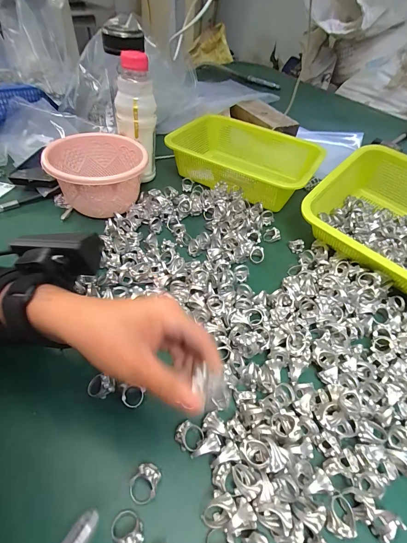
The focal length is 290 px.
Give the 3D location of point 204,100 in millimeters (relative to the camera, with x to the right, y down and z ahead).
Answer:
(3, -437, 755)

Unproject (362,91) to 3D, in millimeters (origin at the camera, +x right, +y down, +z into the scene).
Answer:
(934, -1062, 1737)

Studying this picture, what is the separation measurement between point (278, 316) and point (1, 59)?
788 mm

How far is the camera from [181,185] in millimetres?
573

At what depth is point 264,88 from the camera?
3.383 feet

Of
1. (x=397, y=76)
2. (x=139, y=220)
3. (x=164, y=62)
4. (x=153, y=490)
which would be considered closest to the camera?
(x=153, y=490)

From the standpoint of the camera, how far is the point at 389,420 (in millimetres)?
289

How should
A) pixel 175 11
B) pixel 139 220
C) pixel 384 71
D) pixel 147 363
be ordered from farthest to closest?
pixel 384 71
pixel 175 11
pixel 139 220
pixel 147 363

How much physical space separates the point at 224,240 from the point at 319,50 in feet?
6.122

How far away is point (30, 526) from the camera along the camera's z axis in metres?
0.215

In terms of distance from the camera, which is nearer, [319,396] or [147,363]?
[147,363]

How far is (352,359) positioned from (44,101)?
0.729 m

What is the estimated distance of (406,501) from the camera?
25.2cm

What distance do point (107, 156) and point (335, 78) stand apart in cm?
184.5

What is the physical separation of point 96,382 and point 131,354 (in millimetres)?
145

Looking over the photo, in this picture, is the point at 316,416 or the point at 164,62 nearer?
the point at 316,416

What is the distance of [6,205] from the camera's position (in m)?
0.462

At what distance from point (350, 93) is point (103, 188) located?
1.938 m

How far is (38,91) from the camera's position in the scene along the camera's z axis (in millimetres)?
606

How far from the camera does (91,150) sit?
0.491 m

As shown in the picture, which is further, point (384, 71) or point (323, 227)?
point (384, 71)

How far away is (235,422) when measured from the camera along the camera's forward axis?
267mm

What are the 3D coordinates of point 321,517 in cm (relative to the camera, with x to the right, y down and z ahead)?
(8.9, 18.6, 22.4)
